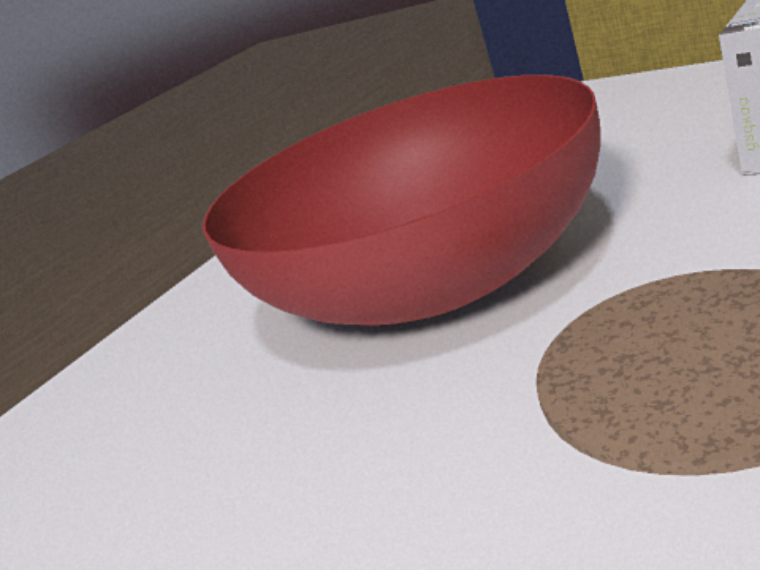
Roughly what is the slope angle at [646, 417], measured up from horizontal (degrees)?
0

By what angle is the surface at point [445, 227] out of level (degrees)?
87

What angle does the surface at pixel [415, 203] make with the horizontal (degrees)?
36

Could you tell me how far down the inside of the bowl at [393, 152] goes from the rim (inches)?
1.8

